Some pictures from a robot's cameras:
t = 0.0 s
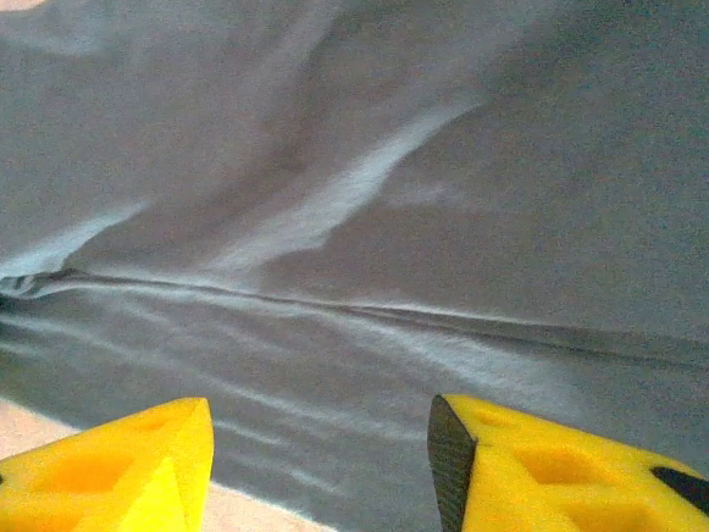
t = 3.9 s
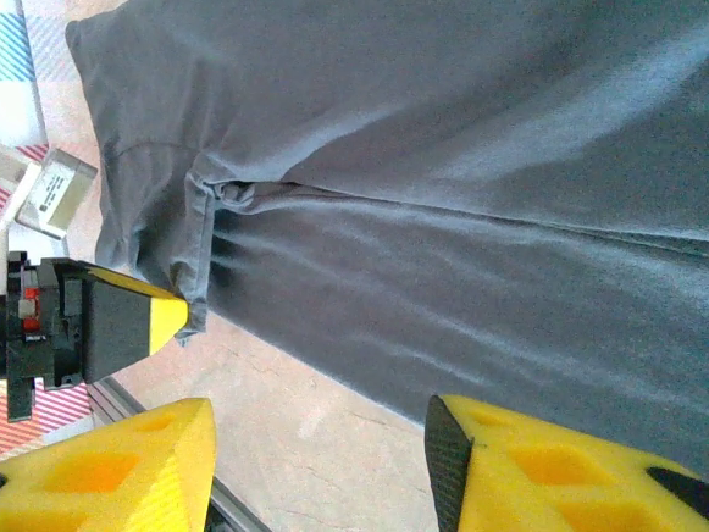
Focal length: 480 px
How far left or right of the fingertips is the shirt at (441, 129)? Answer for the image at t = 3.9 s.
0.05 m to the right
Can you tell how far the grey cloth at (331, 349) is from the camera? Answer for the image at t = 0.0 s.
0.19 m
